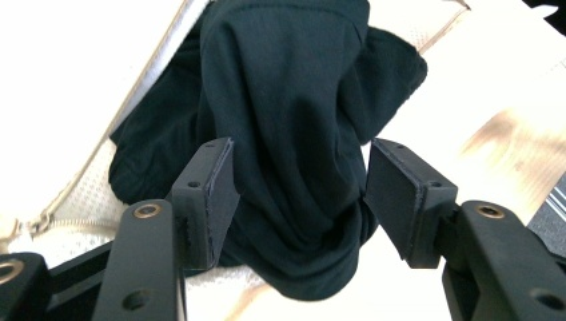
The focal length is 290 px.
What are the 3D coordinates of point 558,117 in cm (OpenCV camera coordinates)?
(26.2, -4.1, 27.1)

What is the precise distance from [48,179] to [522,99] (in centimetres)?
38.2

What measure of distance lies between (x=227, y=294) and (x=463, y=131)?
0.723ft

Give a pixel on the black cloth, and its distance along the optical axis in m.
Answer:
[287, 121], 0.100 m

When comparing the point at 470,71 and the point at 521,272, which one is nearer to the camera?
the point at 521,272

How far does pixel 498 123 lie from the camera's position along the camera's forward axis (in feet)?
0.839

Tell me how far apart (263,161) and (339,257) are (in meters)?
0.048

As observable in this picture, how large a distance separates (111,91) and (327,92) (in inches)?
6.07

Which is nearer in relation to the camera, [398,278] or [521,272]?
[521,272]

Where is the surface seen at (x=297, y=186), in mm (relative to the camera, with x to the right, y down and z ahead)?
(6, 10, 107)

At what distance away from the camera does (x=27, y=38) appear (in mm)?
186

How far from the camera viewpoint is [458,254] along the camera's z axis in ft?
0.220

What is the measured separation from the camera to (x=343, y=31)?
104 millimetres

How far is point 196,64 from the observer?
168 millimetres

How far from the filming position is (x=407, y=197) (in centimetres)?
7.8

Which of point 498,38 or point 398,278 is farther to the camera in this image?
point 498,38

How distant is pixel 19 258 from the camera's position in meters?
0.057

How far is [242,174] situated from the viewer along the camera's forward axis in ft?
0.348
